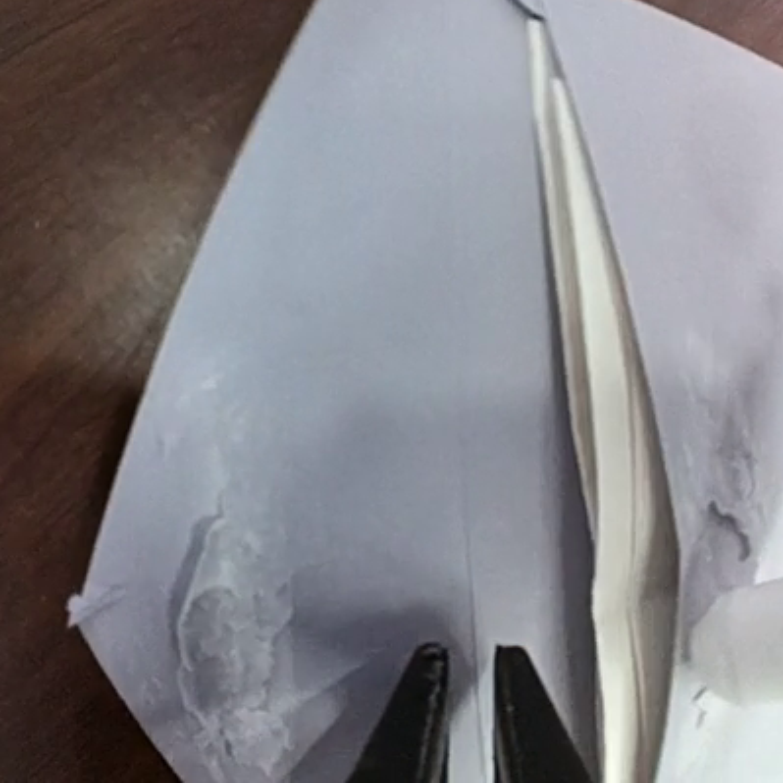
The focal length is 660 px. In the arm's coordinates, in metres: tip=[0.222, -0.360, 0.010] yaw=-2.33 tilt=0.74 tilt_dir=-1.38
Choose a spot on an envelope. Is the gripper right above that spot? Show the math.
Envelope: at (354, 479)
Where the gripper would land: (460, 668)
Offset right in the image ≈ -0.018 m
Offset up in the image ≈ 0.031 m
Image right, in the arm's axes = (cos(yaw), sin(yaw)) = (cos(-2.33), sin(-2.33)) = (-0.688, -0.725)
Image up, in the arm's axes = (-sin(yaw), cos(yaw)) = (0.725, -0.688)
Move = offset right × image right + offset up × image up = -0.018 × (-0.688, -0.725) + 0.031 × (0.725, -0.688) = (0.035, -0.008) m
Goal = tip + move = (0.222, -0.360) + (0.035, -0.008) = (0.257, -0.368) m
Length of the move = √(0.035² + (-0.008)²) = 0.036 m
Lined up (within 0.02 m)? 0.036 ≥ 0.02, so no
